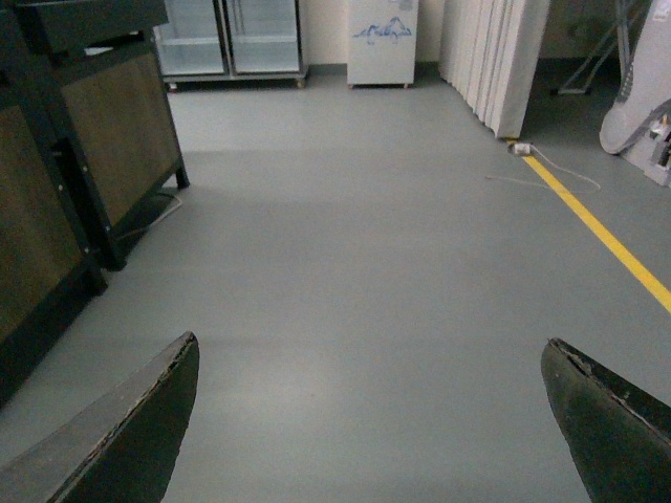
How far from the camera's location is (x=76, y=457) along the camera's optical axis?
0.06 meters

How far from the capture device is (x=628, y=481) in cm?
7.4

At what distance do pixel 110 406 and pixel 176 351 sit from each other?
0.02 m

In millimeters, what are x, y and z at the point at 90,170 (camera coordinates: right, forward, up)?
(-688, 1164, 243)

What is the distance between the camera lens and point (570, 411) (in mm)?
88

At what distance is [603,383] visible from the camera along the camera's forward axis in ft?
0.26

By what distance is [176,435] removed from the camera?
8.7cm

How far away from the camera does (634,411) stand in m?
0.07

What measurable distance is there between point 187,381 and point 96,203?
1.28 metres

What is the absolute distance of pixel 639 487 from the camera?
72 millimetres

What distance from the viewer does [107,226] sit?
4.038 ft

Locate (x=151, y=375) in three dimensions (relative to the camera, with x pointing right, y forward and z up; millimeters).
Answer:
(-35, 80, -23)

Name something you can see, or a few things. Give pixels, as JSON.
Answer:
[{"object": "white cable", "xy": [567, 171]}]
